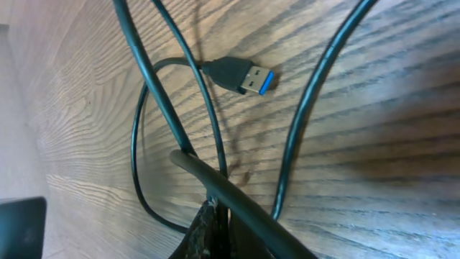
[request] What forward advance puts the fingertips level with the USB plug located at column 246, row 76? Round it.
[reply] Still 4 centimeters.
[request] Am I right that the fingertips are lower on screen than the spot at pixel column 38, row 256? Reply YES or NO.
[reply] NO.
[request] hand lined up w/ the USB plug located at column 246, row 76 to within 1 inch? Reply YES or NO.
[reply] NO
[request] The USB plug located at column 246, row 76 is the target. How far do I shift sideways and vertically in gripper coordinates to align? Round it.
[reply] It's 1 centimeter right and 5 centimeters up.
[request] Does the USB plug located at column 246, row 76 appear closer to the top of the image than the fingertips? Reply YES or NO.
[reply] YES.
